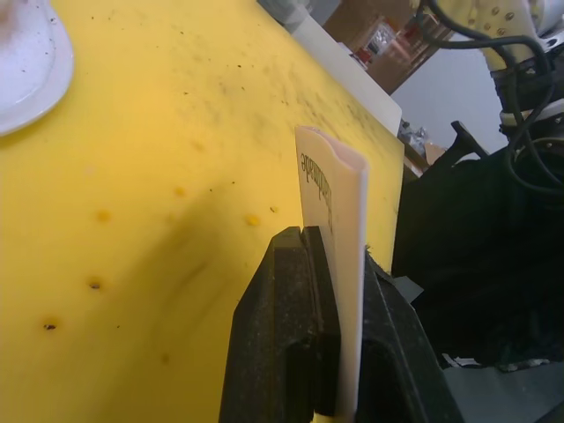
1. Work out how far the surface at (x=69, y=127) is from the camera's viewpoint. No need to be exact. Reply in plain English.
About 12 cm from the camera.
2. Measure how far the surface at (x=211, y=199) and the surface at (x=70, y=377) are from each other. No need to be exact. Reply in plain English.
Roughly 8 cm in a straight line.
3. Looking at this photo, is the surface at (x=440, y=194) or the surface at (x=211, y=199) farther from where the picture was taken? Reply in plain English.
The more distant is the surface at (x=440, y=194).
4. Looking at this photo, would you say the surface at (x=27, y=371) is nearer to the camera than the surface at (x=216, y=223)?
Yes.
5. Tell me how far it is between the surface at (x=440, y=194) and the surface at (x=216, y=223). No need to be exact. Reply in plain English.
81 cm or so.
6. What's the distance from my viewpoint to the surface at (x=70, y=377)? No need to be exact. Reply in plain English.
That's 8 cm.
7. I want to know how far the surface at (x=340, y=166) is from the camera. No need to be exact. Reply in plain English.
Close to 6 cm.
